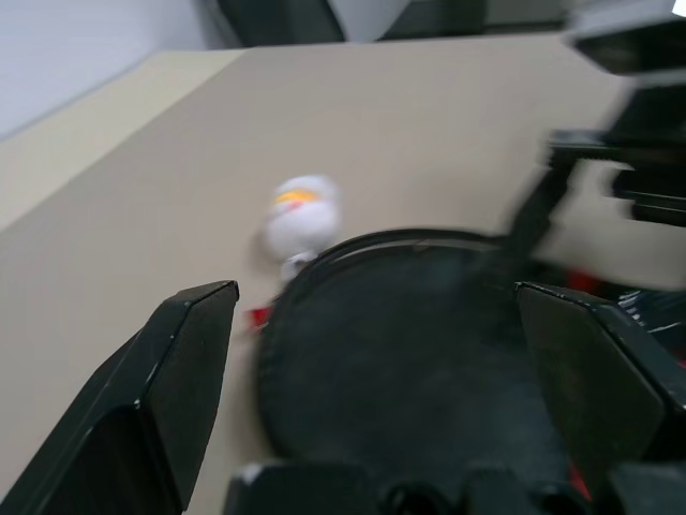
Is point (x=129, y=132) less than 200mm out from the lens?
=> No
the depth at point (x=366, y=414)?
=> 19.4cm
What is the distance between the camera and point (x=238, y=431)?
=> 20.4cm
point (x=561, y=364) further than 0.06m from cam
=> Yes
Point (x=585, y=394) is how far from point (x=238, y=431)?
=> 16.8cm
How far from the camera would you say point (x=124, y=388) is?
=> 6.1cm
